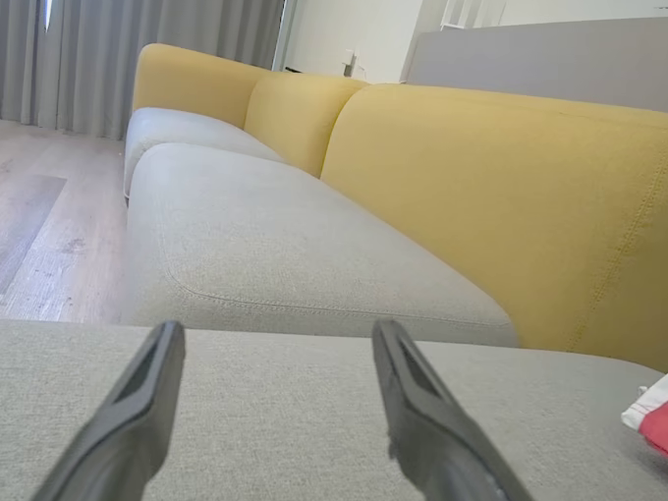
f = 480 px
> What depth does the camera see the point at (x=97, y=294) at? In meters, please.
Approx. 1.15 meters
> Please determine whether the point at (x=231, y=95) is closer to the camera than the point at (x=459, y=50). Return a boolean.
False
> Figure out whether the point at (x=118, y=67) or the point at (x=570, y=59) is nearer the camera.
The point at (x=570, y=59)
